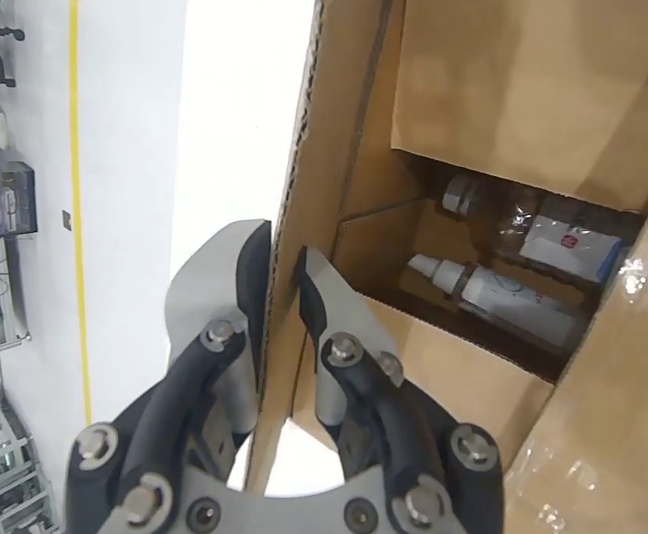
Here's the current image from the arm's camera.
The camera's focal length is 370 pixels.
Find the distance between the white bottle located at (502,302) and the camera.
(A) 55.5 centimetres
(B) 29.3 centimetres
(B)
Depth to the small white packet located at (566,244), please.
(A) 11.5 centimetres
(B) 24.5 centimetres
(B)
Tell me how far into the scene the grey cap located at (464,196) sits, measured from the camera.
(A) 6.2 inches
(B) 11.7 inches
(B)
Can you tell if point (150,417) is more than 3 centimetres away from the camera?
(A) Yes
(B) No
(A)
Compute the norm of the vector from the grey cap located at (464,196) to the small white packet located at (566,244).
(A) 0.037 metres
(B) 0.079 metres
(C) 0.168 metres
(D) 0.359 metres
(B)
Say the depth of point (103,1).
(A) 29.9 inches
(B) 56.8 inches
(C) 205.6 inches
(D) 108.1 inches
(B)
